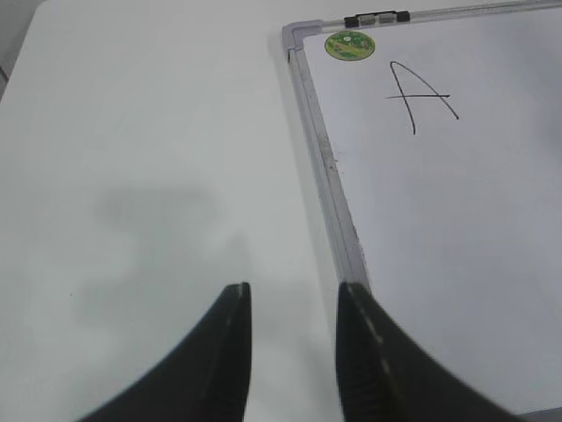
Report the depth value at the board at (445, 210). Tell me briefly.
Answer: About 41 centimeters.
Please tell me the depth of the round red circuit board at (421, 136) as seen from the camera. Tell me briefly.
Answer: The camera can't see the round red circuit board from here.
